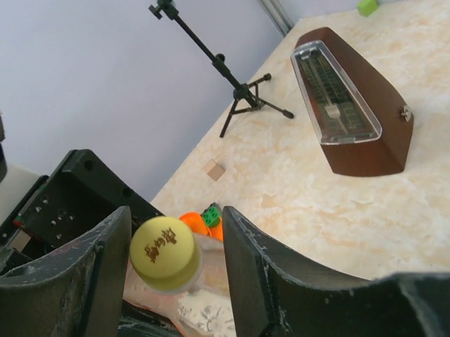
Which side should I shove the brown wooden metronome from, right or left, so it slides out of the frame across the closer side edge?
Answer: left
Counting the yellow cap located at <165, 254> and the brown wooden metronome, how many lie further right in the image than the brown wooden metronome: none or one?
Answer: none
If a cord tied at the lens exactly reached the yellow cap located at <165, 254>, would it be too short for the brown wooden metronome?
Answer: yes
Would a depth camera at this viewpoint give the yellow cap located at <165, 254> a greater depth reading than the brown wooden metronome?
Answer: no
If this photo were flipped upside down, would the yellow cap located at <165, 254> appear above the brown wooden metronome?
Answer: yes
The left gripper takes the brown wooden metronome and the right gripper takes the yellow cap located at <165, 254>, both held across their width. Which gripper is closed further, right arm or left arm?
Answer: right arm
